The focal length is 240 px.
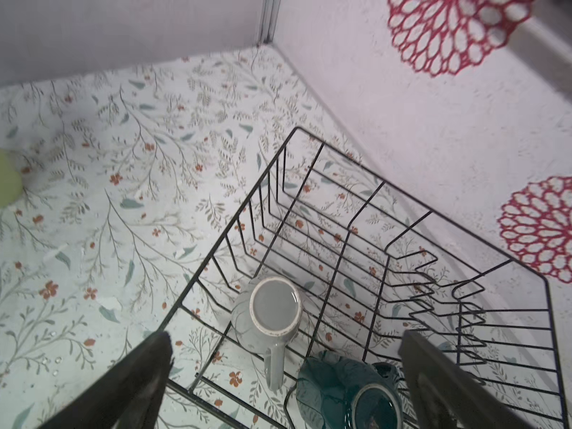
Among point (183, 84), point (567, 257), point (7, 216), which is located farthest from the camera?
point (183, 84)

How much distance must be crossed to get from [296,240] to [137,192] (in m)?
0.268

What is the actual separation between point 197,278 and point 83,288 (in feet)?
0.622

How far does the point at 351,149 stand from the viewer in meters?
0.546

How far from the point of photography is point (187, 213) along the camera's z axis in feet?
1.274

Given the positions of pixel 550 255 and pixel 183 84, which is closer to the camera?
pixel 550 255

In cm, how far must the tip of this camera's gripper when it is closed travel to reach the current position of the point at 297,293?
15.5

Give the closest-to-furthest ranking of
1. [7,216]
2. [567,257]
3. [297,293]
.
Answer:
[297,293], [7,216], [567,257]

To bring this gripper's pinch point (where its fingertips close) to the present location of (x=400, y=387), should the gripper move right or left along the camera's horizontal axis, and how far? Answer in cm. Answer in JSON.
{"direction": "right", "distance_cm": 15.5}

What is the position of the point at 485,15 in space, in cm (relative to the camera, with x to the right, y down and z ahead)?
(28.2, -26.5, 33.0)

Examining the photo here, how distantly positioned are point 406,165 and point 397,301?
10.64 inches

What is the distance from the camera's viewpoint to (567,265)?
0.373m

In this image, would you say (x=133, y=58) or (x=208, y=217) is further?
(x=133, y=58)

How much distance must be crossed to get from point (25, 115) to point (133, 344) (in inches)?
15.39

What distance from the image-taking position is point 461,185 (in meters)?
0.447

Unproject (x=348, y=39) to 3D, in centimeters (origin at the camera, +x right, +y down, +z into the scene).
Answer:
(13.3, -35.0, 50.2)

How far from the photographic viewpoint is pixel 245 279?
0.369m

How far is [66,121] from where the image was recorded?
401 mm

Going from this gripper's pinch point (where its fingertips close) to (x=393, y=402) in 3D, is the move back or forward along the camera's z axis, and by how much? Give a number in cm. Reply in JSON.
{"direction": "forward", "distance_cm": 12.4}

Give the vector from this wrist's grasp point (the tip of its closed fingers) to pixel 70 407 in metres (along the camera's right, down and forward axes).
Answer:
(-0.053, -0.003, -0.035)

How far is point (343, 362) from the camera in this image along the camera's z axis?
0.257 metres

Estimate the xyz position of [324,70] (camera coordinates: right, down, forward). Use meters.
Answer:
(0.095, -0.331, 0.580)

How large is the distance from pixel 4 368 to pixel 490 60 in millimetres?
715

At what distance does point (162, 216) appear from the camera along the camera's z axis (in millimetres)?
376

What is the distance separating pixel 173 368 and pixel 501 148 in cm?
56.3

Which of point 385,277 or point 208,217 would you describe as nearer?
point 208,217

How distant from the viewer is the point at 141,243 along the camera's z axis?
1.157ft
